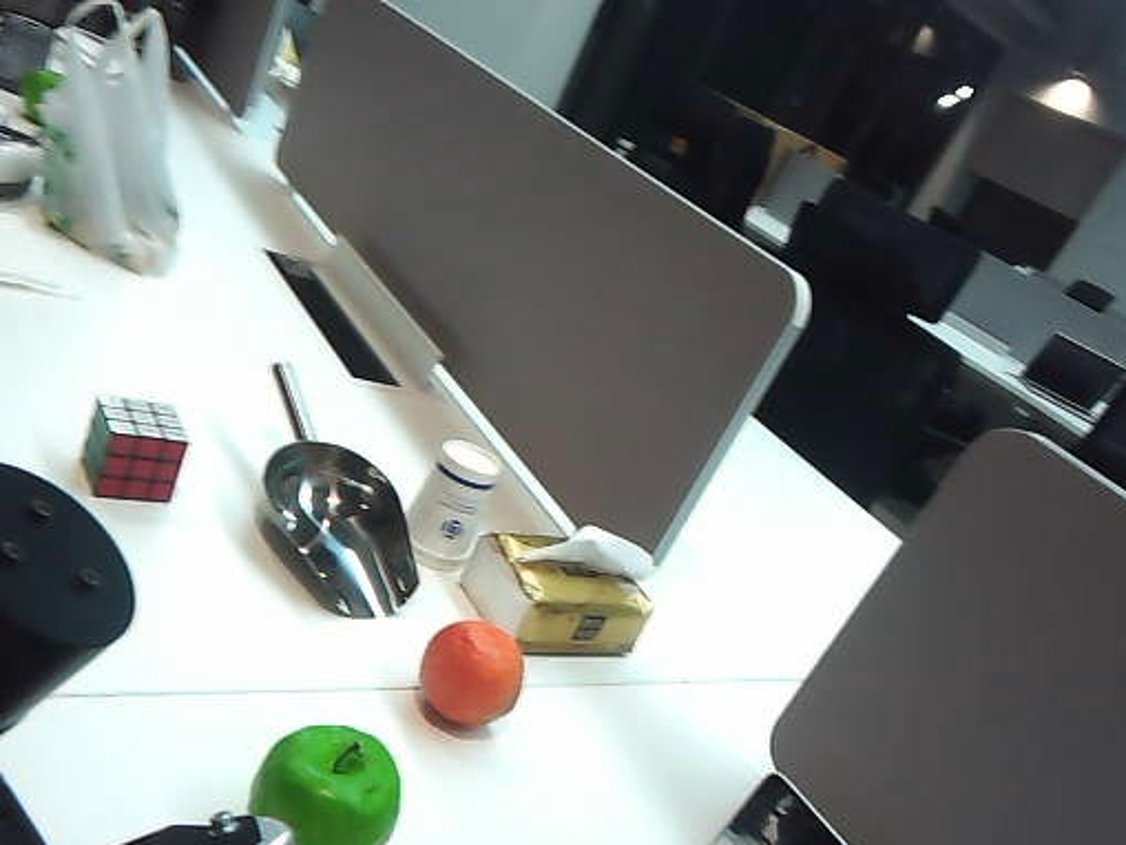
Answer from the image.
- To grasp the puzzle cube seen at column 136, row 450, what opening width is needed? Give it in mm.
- Just about 74 mm.
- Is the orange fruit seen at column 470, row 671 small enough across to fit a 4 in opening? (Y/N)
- Y
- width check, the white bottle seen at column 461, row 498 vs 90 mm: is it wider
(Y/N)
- N
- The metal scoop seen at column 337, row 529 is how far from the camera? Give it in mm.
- The camera is 811 mm from the metal scoop seen at column 337, row 529.
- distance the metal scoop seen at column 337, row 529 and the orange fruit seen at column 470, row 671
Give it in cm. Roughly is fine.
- Roughly 20 cm in a straight line.
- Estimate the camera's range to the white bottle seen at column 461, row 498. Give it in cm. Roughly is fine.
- The camera is 86 cm from the white bottle seen at column 461, row 498.
